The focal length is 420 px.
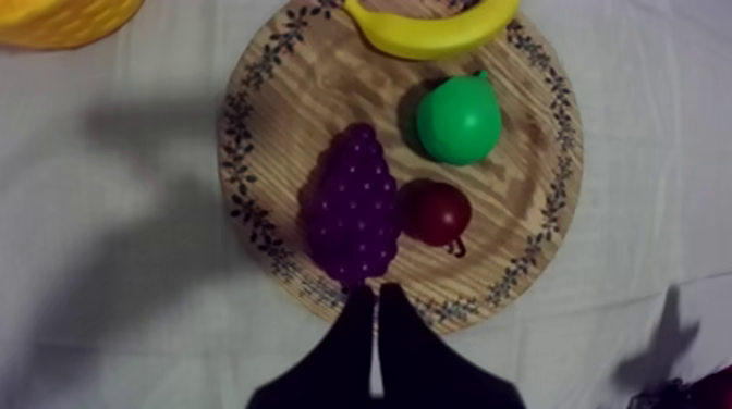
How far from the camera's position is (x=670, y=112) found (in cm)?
40.4

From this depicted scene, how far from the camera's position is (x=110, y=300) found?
313 millimetres

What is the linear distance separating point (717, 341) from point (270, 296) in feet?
2.148

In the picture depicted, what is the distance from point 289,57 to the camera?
0.319 meters

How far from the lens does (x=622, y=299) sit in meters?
0.407

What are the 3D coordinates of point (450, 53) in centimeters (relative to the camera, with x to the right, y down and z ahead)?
(6.8, -12.5, 32.0)

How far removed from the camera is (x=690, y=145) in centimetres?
41.4

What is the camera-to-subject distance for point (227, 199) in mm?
317

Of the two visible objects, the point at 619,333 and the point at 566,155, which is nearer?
the point at 566,155

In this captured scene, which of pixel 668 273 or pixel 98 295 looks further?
pixel 668 273

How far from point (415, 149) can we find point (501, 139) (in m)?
0.083

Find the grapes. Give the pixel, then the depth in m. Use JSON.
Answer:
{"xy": [354, 207], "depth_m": 0.295}

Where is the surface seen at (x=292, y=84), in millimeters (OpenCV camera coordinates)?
(-58, -99, 323)

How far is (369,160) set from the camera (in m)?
0.307

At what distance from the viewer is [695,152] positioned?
0.417 meters

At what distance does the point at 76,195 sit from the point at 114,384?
0.583 feet

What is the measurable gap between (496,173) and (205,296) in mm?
273

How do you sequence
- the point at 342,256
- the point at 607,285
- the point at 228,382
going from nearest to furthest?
1. the point at 342,256
2. the point at 228,382
3. the point at 607,285
